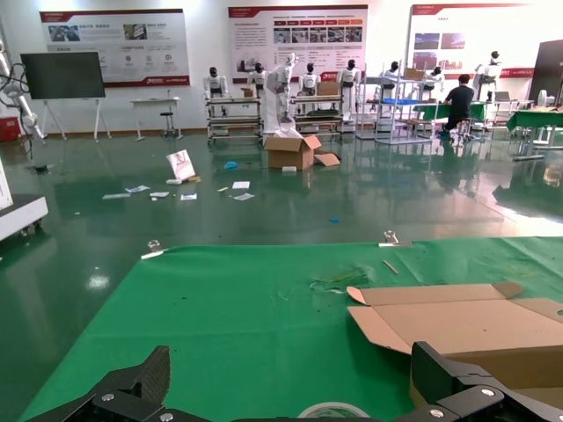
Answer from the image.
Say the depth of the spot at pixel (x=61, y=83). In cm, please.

560.3

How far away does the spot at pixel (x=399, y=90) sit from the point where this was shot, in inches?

205.1

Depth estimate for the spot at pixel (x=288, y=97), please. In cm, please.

444.7

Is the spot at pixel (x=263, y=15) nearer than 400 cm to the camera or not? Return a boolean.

false

